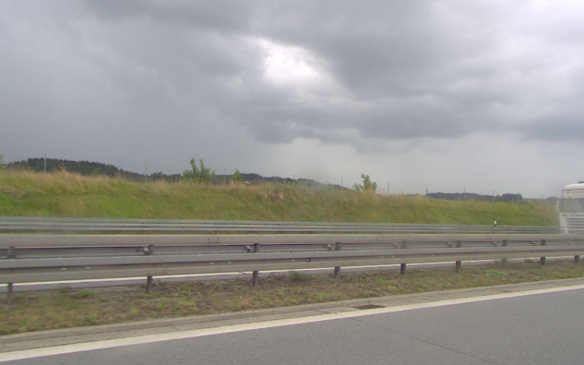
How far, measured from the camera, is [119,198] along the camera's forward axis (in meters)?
23.8

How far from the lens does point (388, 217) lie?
32754 millimetres

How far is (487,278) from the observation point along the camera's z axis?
10291 mm

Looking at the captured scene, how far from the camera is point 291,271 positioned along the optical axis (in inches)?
343

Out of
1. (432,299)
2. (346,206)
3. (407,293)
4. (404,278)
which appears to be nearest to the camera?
(432,299)

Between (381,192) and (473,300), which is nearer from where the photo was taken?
(473,300)

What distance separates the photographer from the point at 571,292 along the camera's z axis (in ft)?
29.8

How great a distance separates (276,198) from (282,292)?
72.3 feet

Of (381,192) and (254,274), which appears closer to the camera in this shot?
(254,274)

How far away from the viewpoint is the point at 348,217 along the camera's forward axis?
30835 mm

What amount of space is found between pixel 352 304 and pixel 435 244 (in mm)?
4827

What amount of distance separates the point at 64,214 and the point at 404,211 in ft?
80.3

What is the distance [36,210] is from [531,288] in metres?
20.6

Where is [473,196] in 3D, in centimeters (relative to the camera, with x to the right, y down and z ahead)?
(1719, 134, 4268)

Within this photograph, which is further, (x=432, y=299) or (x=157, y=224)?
(x=157, y=224)

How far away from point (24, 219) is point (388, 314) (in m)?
17.9

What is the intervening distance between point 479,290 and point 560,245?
6345mm

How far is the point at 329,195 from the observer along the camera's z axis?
32452 mm

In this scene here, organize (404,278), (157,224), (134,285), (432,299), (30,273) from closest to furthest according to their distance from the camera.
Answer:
(30,273) < (134,285) < (432,299) < (404,278) < (157,224)

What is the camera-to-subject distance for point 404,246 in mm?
9874

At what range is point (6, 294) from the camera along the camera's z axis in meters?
5.96

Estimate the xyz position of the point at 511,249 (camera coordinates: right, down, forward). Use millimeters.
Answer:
(6000, 1777, 12280)

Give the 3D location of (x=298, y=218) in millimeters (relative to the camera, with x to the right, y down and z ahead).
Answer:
(380, 2134, 26759)
